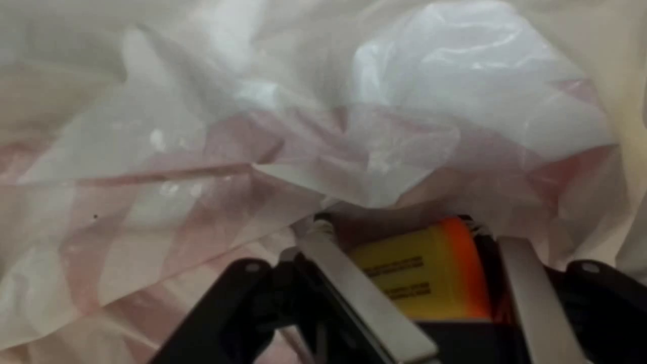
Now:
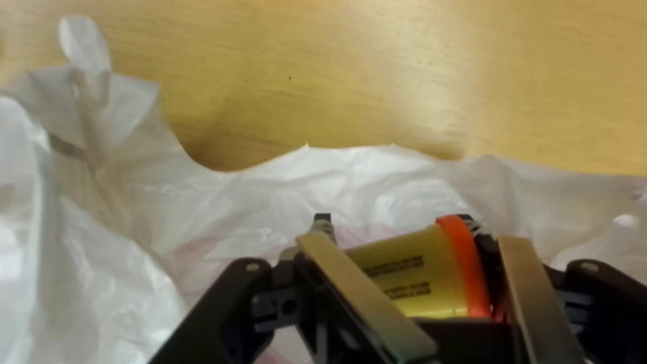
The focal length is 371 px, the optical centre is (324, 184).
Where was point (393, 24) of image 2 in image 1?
out of view
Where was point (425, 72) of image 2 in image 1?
out of view
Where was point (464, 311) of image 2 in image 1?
moved
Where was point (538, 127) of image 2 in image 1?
out of view
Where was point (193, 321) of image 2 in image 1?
on the gripper
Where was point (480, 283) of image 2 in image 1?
on the gripper
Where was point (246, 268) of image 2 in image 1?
on the gripper
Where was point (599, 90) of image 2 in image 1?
out of view
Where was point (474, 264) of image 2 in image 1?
on the gripper
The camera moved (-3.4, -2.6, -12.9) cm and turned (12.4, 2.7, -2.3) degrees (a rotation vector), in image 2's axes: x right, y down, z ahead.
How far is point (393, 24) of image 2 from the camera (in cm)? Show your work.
In image 1: out of view, so can't triangulate
Depth ≈ 25.0 cm
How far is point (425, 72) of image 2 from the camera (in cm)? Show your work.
In image 1: out of view, so can't triangulate
Depth ≈ 26.0 cm
